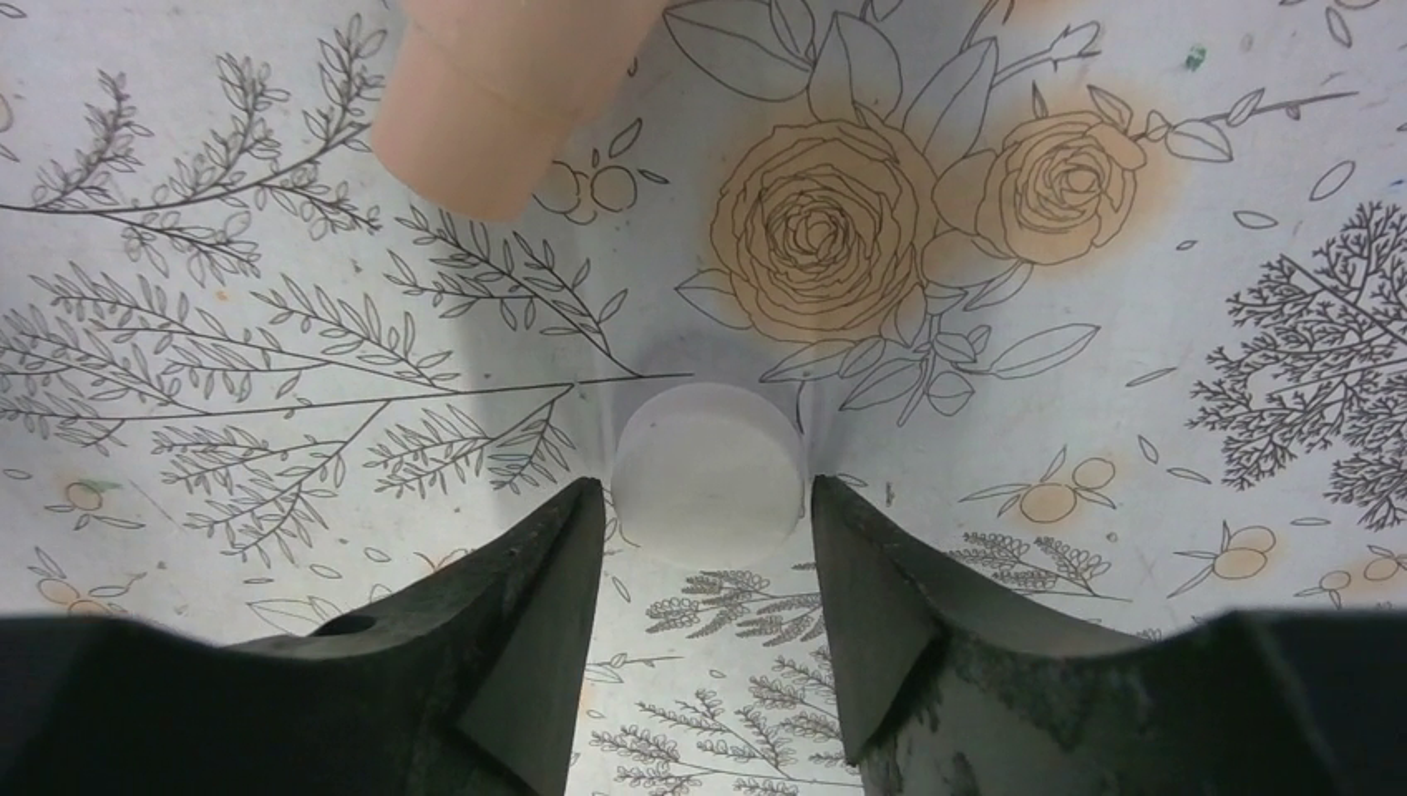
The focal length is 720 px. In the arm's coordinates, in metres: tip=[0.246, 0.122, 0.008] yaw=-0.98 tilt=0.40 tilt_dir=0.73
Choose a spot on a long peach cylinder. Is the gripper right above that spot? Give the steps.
Long peach cylinder: at (510, 65)
Spot straight below the gripper: (706, 494)
Error right in the picture ≈ -0.023 m
Error up in the picture ≈ 0.081 m
Picture right, in the arm's axes = (cos(yaw), sin(yaw)) = (cos(-0.98), sin(-0.98)) = (0.557, -0.830)
Picture up, in the arm's axes = (-sin(yaw), cos(yaw)) = (0.830, 0.557)
Move = error right · picture right + error up · picture up = -0.023 · (0.557, -0.830) + 0.081 · (0.830, 0.557) = (0.054, 0.064) m
Target = tip + move = (0.246, 0.122) + (0.054, 0.064) = (0.300, 0.186) m
Distance to move = √(0.054² + 0.064²) = 0.084 m
Lined up (within 0.02 m)? 0.084 ≥ 0.02, so no
